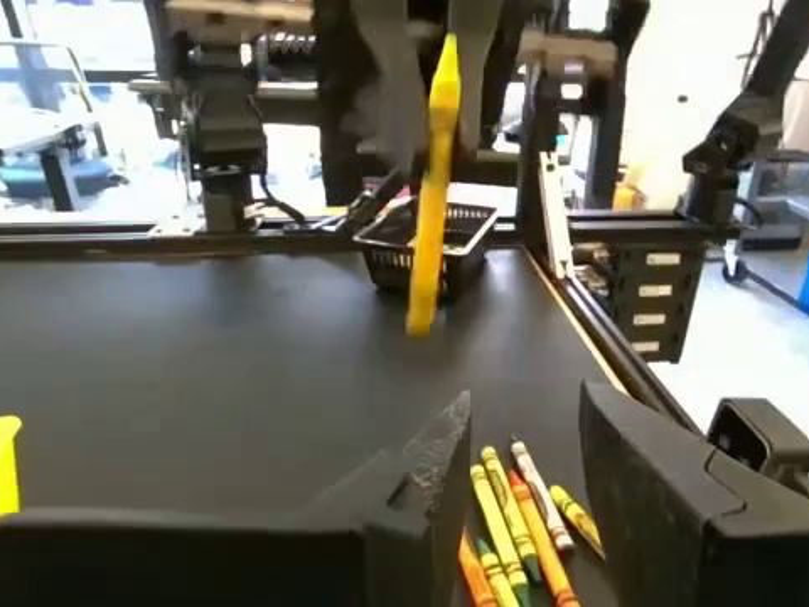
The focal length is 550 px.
how much further forward from the jaw tips to the loose crayons seen at x=511, y=518
approximately 12.9 cm

Please report the up or down distance, in the wrist camera image, between the gripper's pointing line and the loose crayons seen at x=511, y=518.
14.0 cm down

